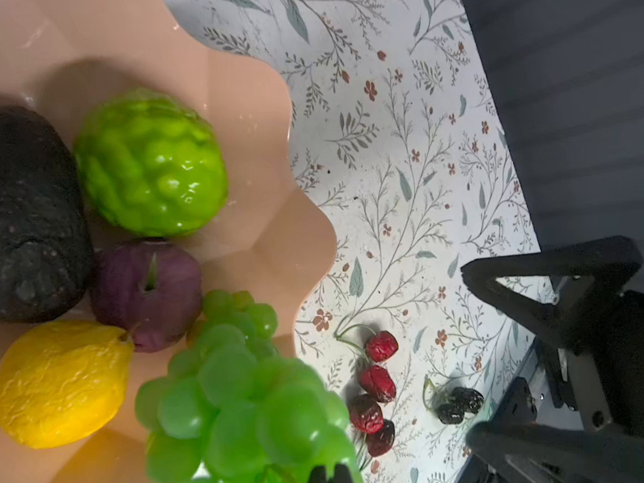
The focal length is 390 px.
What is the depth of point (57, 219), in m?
0.170
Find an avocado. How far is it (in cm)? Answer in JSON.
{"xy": [15, 245], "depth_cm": 15.9}
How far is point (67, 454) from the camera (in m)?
0.183
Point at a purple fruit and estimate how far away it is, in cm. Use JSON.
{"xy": [145, 293], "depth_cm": 18.8}
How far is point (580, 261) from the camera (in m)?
0.186
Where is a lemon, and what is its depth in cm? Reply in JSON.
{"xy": [61, 379], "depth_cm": 15.8}
